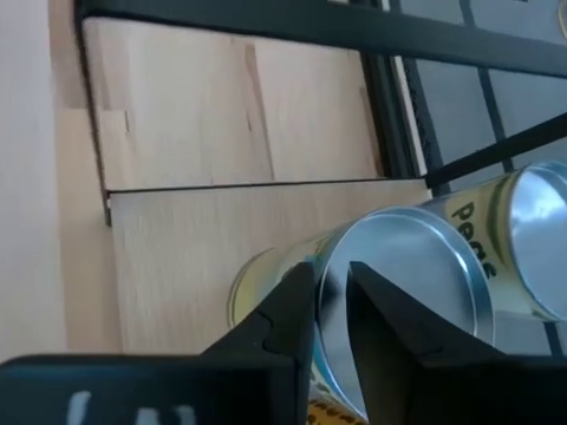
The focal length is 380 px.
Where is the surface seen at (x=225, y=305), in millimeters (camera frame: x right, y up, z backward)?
(-28, -45, -185)

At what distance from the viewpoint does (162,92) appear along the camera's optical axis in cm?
24.9

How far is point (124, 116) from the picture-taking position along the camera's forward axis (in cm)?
23.6

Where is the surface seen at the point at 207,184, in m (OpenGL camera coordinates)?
(-0.048, 0.017, -0.245)

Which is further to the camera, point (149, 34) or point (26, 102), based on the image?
point (149, 34)

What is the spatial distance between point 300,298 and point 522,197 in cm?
11.5

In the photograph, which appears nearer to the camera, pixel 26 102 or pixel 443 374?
pixel 443 374

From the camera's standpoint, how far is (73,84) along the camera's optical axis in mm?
229

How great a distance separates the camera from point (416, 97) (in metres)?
0.32

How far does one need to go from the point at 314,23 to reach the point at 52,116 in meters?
0.20

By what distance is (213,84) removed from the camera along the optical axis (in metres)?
0.26

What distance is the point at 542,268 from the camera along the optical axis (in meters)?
0.14

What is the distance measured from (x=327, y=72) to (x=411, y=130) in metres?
0.08

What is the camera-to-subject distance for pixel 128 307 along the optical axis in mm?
169

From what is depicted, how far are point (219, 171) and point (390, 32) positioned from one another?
0.587ft

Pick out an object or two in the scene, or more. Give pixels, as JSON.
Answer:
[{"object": "yellow-labelled can", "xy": [408, 283]}]

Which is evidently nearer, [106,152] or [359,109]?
[106,152]

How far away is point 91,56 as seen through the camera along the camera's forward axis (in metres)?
0.24
